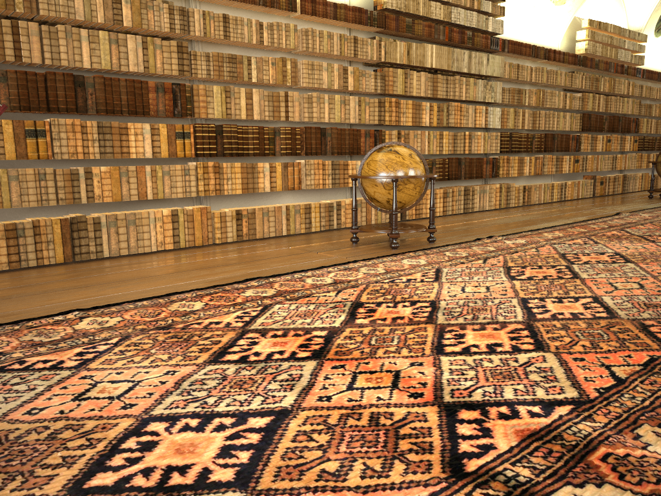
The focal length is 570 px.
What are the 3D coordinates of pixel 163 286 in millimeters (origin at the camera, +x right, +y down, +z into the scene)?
(-1667, 269, 5717)

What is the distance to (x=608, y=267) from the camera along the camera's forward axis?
620 centimetres

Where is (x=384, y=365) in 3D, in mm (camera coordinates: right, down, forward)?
(321, 630, 3411)

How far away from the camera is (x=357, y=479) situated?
7.23 ft

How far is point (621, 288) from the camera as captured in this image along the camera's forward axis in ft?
17.2

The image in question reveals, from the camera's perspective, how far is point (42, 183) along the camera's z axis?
704 centimetres

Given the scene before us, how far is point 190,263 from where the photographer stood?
694cm

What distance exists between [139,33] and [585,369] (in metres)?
7.25

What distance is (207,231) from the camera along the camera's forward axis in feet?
26.7

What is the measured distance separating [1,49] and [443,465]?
6830 millimetres

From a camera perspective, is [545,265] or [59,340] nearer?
[59,340]

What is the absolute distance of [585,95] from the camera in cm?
1577

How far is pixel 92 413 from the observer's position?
2.82m

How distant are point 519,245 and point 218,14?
538cm

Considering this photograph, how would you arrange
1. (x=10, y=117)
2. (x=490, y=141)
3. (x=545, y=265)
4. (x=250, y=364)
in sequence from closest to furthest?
(x=250, y=364), (x=545, y=265), (x=10, y=117), (x=490, y=141)

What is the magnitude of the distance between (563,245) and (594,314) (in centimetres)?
346

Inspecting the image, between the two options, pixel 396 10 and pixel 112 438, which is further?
pixel 396 10

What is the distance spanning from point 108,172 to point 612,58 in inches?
591

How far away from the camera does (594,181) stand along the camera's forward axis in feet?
51.9

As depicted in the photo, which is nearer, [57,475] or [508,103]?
[57,475]

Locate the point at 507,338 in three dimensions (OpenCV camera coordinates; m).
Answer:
(1.19, 0.53, 3.85)

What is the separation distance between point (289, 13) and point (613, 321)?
7.24 meters

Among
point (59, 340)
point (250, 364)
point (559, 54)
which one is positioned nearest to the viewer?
point (250, 364)
